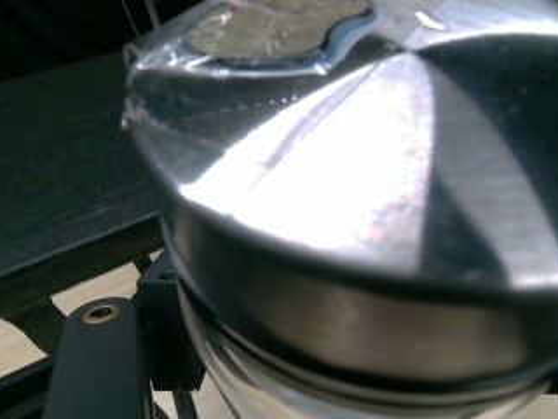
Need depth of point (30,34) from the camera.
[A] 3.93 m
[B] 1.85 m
B
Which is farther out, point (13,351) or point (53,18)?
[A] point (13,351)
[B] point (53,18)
B
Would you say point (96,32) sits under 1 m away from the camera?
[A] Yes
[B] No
B
